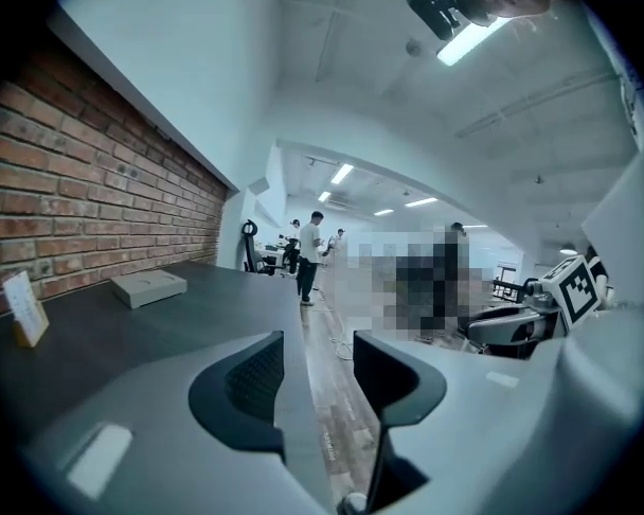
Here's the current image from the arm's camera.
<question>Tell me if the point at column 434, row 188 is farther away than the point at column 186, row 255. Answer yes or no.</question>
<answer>Yes.</answer>
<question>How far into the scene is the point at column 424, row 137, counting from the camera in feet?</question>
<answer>5.5</answer>
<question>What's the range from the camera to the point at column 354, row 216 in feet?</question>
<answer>15.4</answer>
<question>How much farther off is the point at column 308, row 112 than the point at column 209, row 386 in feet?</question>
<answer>4.6</answer>
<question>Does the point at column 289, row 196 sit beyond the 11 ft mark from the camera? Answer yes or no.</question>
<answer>Yes.</answer>
